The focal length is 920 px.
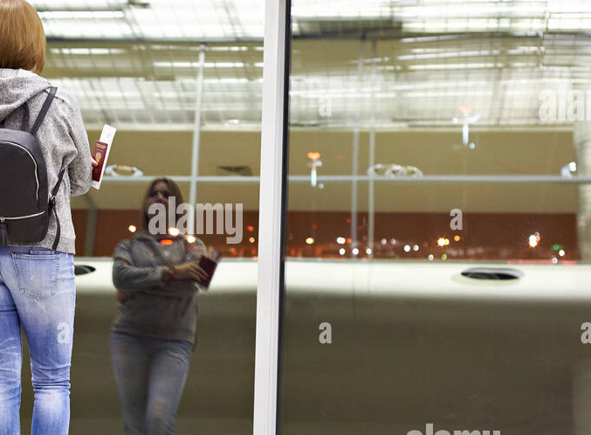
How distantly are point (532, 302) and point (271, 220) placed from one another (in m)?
1.32

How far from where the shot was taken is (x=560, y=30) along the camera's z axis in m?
4.08

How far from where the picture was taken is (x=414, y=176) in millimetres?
4093

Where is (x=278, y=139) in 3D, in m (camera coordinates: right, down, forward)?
(-0.06, -0.29, 3.48)

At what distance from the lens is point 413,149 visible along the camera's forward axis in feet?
13.6

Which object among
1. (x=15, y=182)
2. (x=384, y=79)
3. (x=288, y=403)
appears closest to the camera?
(x=15, y=182)

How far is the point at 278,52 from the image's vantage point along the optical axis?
351 centimetres

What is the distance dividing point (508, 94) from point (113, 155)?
1.85 meters

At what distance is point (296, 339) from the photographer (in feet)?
12.3

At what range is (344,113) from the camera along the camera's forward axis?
420cm

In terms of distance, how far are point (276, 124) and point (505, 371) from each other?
4.81ft

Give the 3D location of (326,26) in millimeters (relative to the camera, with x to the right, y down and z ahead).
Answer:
(132, -833, 4102)

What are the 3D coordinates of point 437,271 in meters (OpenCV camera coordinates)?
(0.60, 0.23, 4.01)

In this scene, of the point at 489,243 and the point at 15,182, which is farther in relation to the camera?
the point at 489,243

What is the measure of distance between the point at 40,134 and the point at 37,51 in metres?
0.28

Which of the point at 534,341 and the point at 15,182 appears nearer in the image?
the point at 15,182

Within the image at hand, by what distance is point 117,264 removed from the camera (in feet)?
13.2

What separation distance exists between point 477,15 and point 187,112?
1441 mm

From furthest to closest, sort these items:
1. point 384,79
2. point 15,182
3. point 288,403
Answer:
point 384,79
point 288,403
point 15,182

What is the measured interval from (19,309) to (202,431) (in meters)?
1.61

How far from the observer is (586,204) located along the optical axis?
400 cm

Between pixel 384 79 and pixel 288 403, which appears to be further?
pixel 384 79

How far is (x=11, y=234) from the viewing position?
2.48 meters
